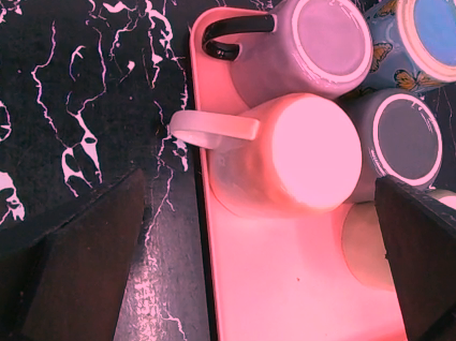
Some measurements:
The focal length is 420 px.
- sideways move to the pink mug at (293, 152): right 18 mm
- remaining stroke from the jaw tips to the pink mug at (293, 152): 77 mm
